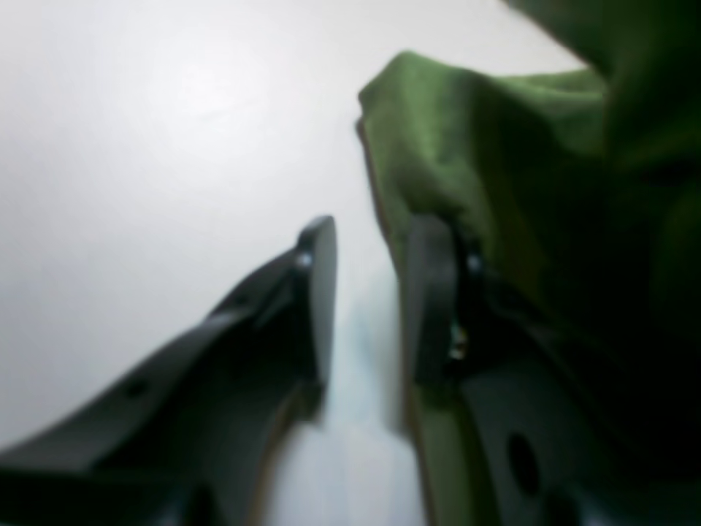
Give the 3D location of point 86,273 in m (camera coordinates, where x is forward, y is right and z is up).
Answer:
(0.127, -0.081, -0.003)

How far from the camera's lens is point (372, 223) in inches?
5.68

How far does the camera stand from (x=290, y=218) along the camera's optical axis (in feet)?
0.459

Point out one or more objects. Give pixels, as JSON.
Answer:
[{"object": "t-shirt", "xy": [485, 131]}]

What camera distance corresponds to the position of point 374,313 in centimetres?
13.6

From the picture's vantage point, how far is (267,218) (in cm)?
13.9

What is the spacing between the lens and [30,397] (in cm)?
11.6

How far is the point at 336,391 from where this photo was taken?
128 millimetres

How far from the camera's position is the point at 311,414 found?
126 mm

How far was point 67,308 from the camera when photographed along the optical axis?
12.4 centimetres

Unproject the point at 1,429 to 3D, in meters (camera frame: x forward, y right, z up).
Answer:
(0.114, -0.096, -0.046)
